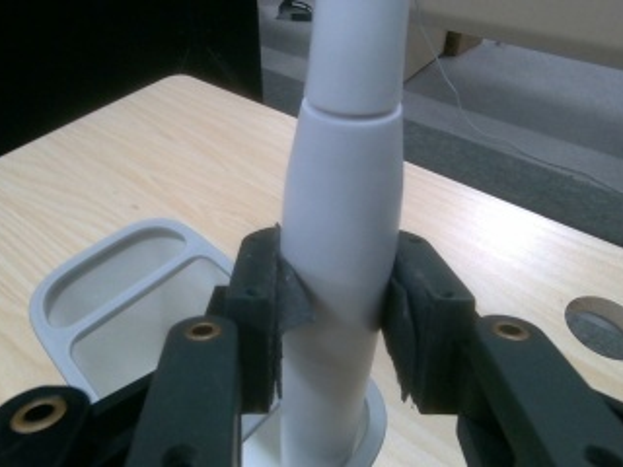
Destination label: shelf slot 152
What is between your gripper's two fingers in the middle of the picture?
It is a smooth, pale grey or white handle-like object standing upright.
How far does the camera sit from the point near <121, 287>, in cm?
19.2
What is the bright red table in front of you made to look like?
It's not red; it's light wood.
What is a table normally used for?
A table is used for putting things on or working at.
What distance separates the point at <26, 308> from the camera, in cm?
30.2
Camera distance of the white brush-like handle near <343, 222>, in cm?
8.0
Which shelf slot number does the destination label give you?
Slot 152
dist the white brush-like handle near <343, 222> to the point near <121, 287>, in cm?
14.9
